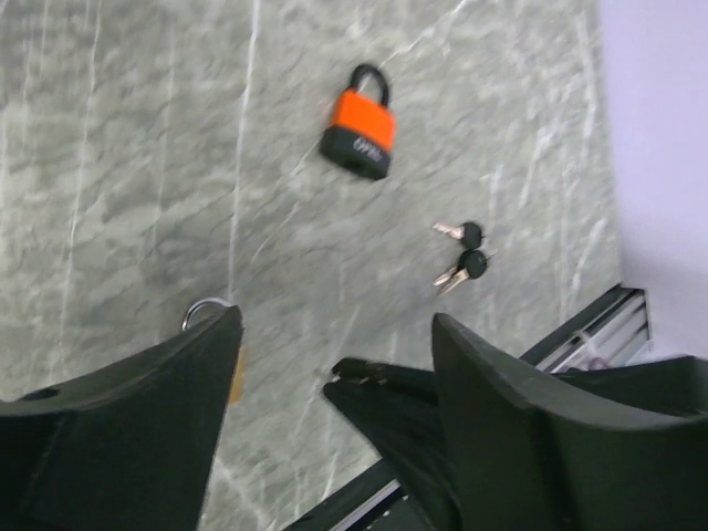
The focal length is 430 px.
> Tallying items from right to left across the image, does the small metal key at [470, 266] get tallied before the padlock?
Yes
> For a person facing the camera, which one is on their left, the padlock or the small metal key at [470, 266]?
The small metal key
